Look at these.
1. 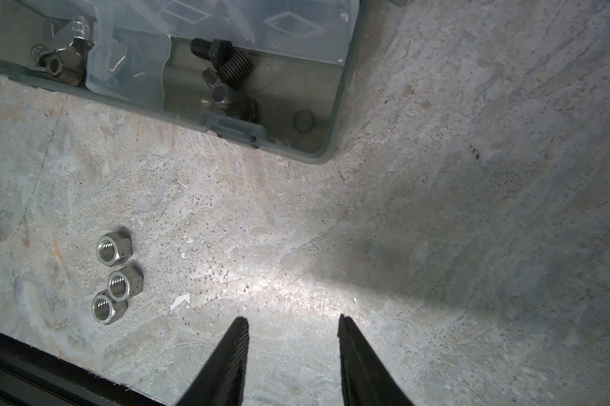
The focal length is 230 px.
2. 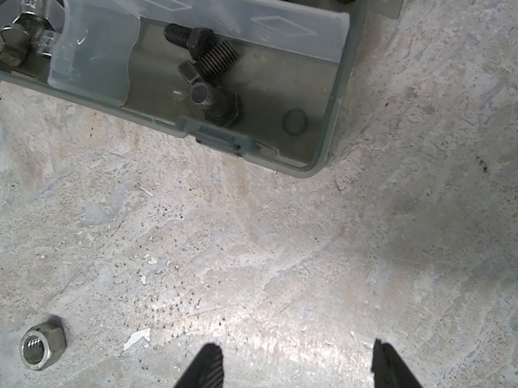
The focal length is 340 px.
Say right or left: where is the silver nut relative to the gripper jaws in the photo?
Left
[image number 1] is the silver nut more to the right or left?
Left
